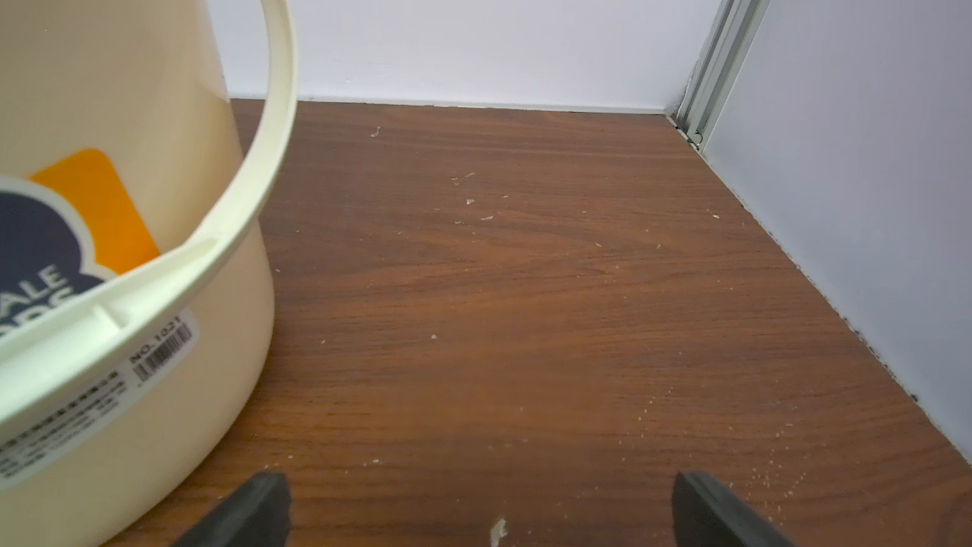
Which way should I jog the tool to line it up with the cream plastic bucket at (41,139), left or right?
left
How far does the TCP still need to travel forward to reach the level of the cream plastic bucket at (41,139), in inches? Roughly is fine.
1 in
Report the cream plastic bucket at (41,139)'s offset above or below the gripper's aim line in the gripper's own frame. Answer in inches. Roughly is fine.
3 in up
